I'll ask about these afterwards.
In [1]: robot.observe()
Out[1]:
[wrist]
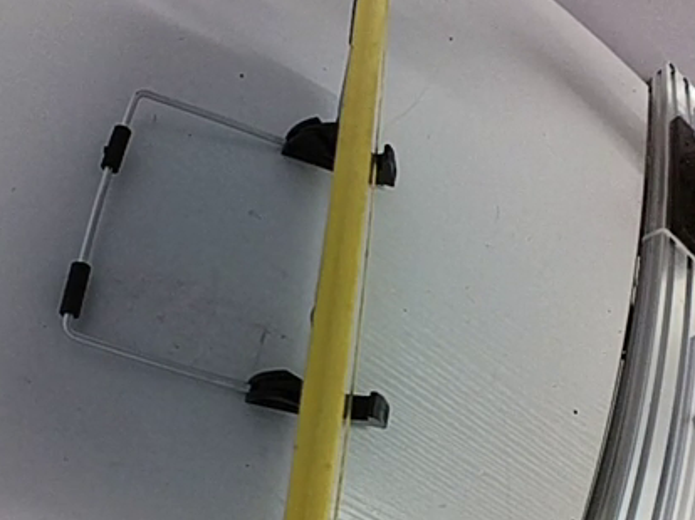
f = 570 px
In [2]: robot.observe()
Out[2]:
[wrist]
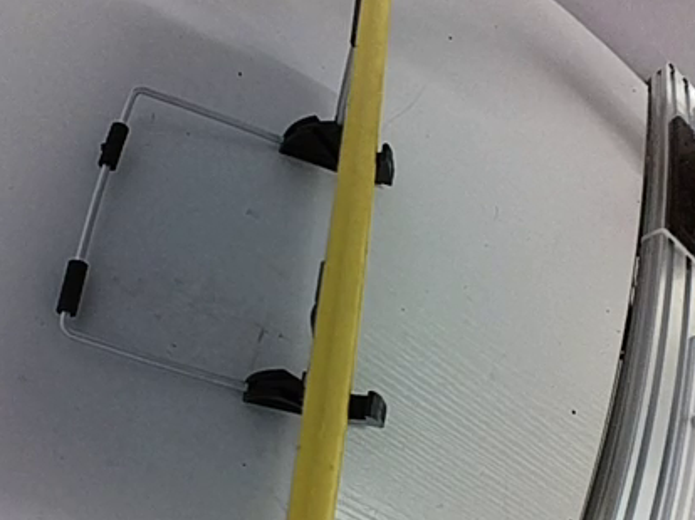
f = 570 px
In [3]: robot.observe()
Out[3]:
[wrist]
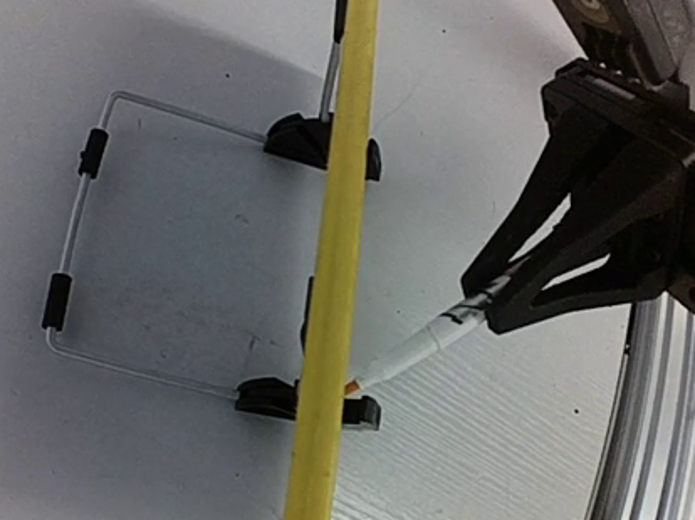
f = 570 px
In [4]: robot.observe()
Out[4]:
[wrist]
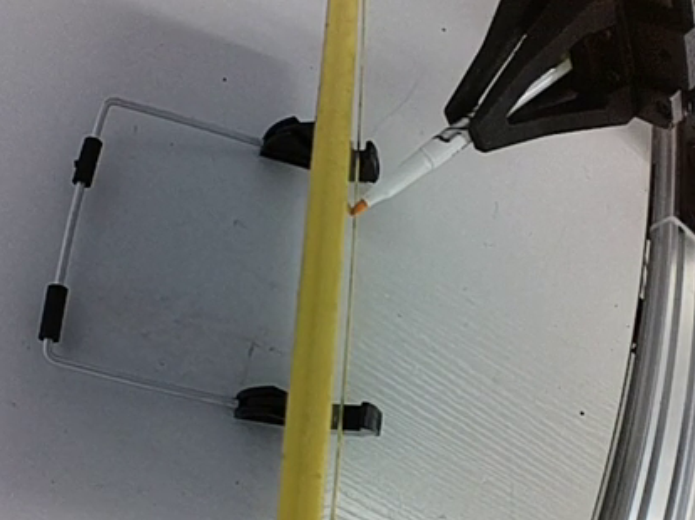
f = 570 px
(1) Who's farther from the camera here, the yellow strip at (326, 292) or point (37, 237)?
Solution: Point (37, 237).
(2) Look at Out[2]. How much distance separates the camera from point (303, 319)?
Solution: About 12.3 inches.
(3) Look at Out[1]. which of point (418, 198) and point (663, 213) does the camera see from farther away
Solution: Point (663, 213).
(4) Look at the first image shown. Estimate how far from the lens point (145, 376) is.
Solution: About 10.4 inches.
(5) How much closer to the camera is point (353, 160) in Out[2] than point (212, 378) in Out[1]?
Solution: 7.3 inches.
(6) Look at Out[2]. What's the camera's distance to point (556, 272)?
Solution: About 16.5 inches.
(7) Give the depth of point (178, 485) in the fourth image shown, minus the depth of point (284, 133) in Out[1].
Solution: -4.5 inches.
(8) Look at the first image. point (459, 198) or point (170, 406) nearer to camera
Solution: Point (170, 406).
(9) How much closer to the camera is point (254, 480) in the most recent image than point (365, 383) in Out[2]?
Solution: 2.0 inches.
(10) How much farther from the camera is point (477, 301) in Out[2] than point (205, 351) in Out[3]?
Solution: 3.7 inches.
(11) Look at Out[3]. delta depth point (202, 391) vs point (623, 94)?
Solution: About 2.9 inches.
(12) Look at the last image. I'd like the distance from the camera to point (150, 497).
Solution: About 9.4 inches.
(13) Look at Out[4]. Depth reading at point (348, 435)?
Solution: About 11.4 inches.
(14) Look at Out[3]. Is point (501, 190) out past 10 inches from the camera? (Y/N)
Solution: Y.
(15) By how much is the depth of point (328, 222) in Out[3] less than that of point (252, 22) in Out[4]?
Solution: 12.0 inches.
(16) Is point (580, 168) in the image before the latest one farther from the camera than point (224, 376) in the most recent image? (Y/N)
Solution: N.
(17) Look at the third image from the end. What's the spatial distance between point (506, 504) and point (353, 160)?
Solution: About 11.7 inches.
